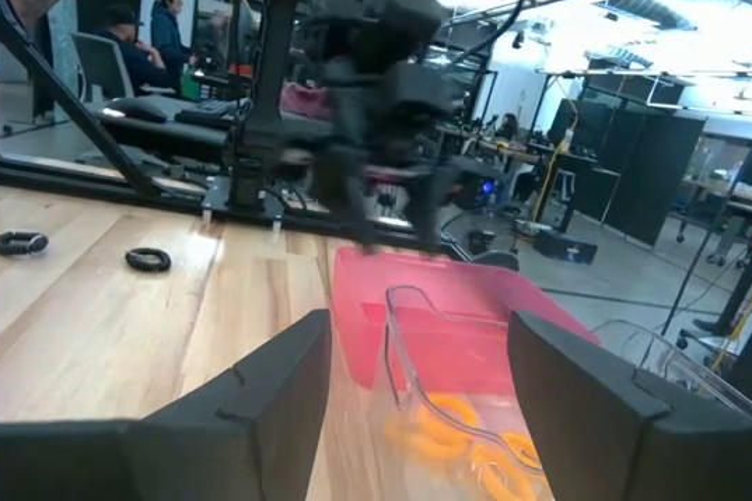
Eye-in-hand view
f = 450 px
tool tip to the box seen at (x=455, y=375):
32.4cm
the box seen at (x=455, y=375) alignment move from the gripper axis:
5.7cm right, 19.5cm down
